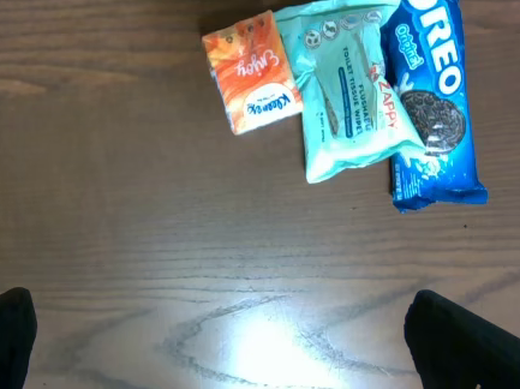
> Splitting the image with a vertical line between the orange packet at (251, 70) and the teal pack at (357, 125), is the orange packet at (251, 70) in the left or right part?
[1] right
[2] left
2
> With left and right reversed by mistake, which of the orange packet at (251, 70) or the teal pack at (357, 125) would be picked as 'the one on the right'?
[1] the teal pack
[2] the orange packet
2
> Looking at a transparency of this image from the side where it reads correctly, is the blue Oreo pack at (435, 174) to the left or right?
[1] right
[2] left
1
> Pushing it away from the image centre, which direction does the blue Oreo pack at (435, 174) go: left or right?
[1] right
[2] left
1
